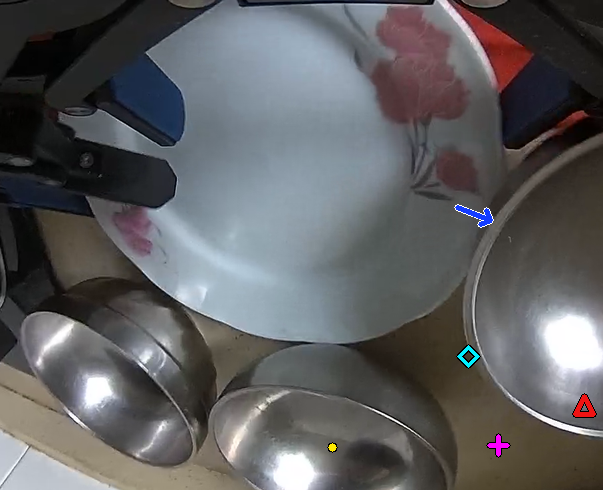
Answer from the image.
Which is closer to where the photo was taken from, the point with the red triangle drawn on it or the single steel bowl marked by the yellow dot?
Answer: The point with the red triangle drawn on it
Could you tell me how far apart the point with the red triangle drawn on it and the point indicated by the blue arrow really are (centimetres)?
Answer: 8.1 cm
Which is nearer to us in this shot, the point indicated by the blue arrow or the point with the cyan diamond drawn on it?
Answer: The point indicated by the blue arrow
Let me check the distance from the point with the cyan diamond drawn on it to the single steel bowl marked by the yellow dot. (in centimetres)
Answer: 8.2 cm
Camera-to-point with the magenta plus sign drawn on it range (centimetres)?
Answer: 23.8 cm
